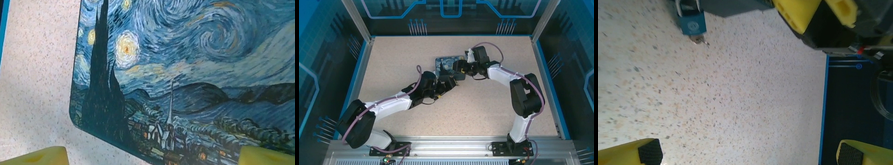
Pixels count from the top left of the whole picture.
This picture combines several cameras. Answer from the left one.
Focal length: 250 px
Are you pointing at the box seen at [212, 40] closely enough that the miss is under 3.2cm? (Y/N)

N

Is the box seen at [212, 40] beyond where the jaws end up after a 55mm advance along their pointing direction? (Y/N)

N

